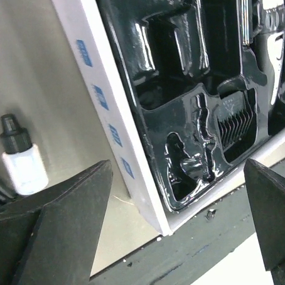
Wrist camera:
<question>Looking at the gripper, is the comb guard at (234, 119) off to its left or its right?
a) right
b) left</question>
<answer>a</answer>
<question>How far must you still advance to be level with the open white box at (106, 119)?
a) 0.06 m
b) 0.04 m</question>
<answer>b</answer>
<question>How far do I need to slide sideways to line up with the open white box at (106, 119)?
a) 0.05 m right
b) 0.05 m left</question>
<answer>b</answer>
